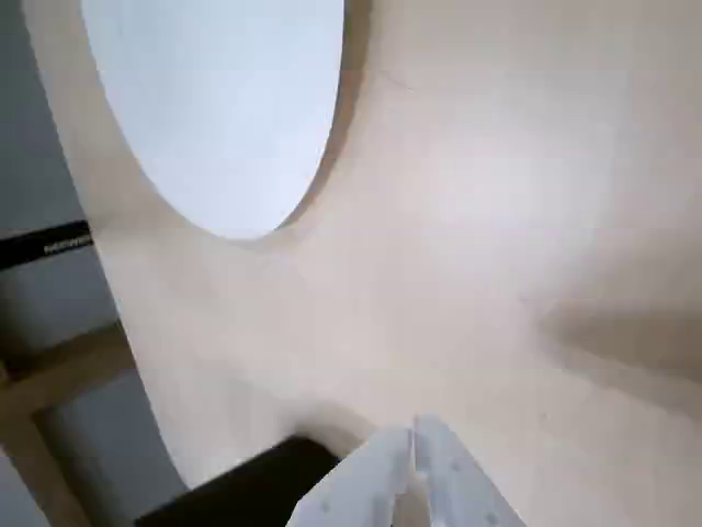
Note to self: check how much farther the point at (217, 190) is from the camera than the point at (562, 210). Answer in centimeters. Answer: 7.5 cm
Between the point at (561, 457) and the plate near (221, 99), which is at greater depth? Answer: The plate near (221, 99)
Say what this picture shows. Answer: It shows a close view of a pale tabletop with a white rounded flat object on it and a gripper reaching in from below.
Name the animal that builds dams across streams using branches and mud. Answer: The beaver
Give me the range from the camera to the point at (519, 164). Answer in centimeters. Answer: 9.9 cm
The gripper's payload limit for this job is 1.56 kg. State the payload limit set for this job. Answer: 1.56 kg
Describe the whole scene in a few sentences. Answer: A pale, light wood-toned tabletop fills most of the view, with a white rounded flat object near the top. The light-coloured gripper tips point in from the bottom edge, next to a dark black object. To the left, beyond the table's edge, there is a grey area with a black strip and some brown framing.
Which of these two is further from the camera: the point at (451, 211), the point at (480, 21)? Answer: The point at (451, 211)
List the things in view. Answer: A pale tabletop, a white rounded flat object, gripper tips, a black object, a black strip with lettering and brown framing.
